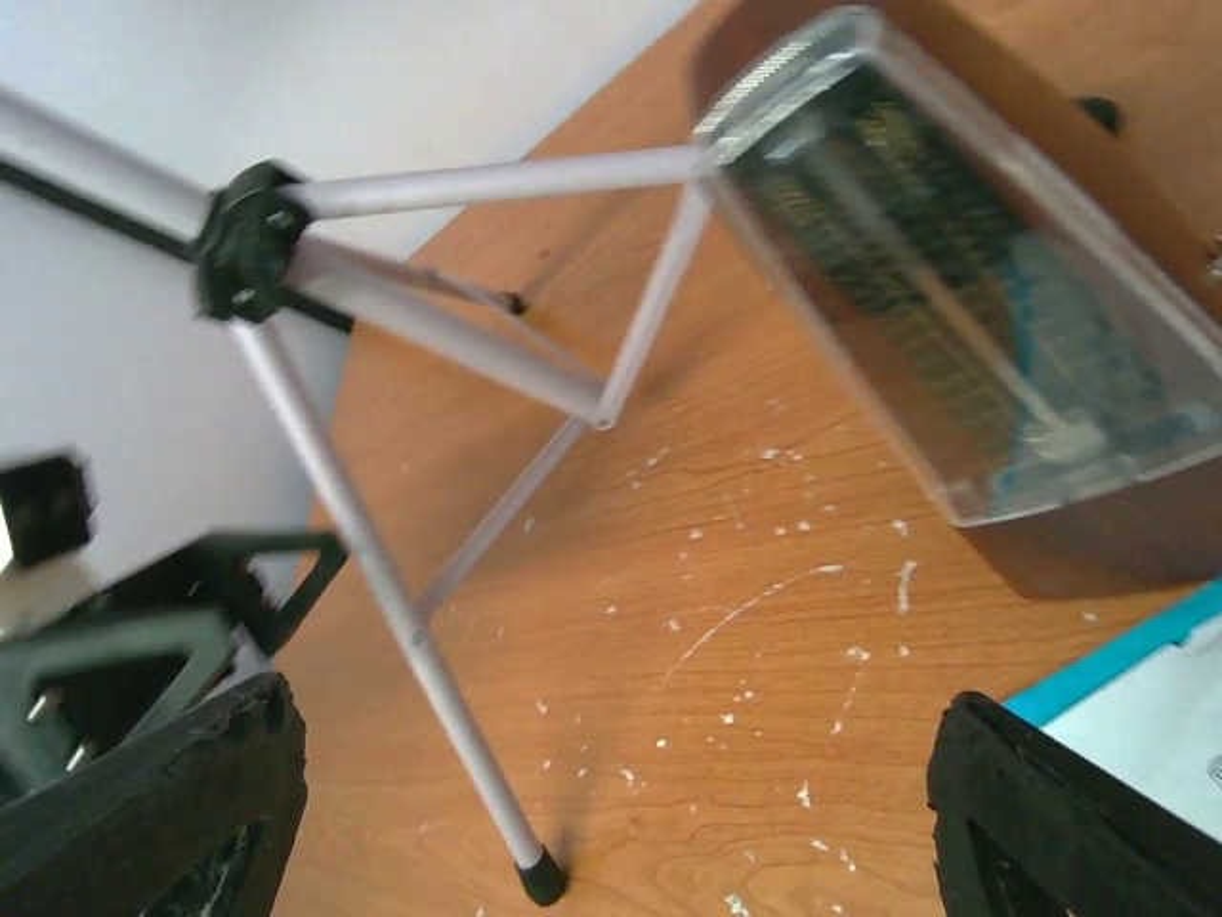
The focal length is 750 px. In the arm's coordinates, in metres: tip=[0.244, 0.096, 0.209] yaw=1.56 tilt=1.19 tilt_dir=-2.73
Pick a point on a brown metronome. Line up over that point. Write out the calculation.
Brown metronome: at (1016, 300)
Going straight down, the gripper lands at: (1128, 805)
Gap right in the image ≈ 0.043 m (measured parallel to the ground, though from here the point appears left of the landing spot)
Gap up in the image ≈ 0.083 m
Image right, in the arm's axes = (cos(yaw), sin(yaw)) = (cos(1.56), sin(1.56)) = (0.011, 1.000)
Image up, in the arm's axes = (-sin(yaw), cos(yaw)) = (-1.000, 0.011)
Move = gap right · image right + gap up · image up = 0.043 · (0.011, 1.000) + 0.083 · (-1.000, 0.011) = (-0.083, 0.044) m
New position = tip + move = (0.244, 0.096) + (-0.083, 0.044) = (0.161, 0.140) m
Length of the move = √((-0.083)² + 0.044²) = 0.094 m
Already lined up (within 0.02 m)? 0.094 ≥ 0.02, so no
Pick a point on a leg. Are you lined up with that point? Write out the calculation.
Leg: at (260, 344)
Going straight down, the gripper lands at: (1128, 805)
Gap right in the image ≈ -0.180 m
Gap up in the image ≈ 0.155 m
Image right, in the arm's axes = (cos(yaw), sin(yaw)) = (cos(1.56), sin(1.56)) = (0.011, 1.000)
Image up, in the arm's axes = (-sin(yaw), cos(yaw)) = (-1.000, 0.011)
Move = gap right · image right + gap up · image up = -0.180 · (0.011, 1.000) + 0.155 · (-1.000, 0.011) = (-0.157, -0.178) m
New position = tip + move = (0.244, 0.096) + (-0.157, -0.178) = (0.087, -0.082) m
Length of the move = √((-0.157)² + (-0.178)²) = 0.237 m
Lined up (within 0.02 m)? 0.237 ≥ 0.02, so no
